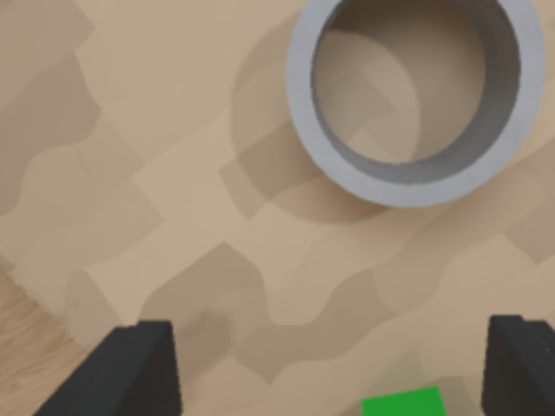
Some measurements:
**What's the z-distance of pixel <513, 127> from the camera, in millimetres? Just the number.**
189

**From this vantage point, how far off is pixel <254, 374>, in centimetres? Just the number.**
28.3

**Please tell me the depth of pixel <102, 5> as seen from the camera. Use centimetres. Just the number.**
24.3

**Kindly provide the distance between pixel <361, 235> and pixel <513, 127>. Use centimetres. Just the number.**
9.2

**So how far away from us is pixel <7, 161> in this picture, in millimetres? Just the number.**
266

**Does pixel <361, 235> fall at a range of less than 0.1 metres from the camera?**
No

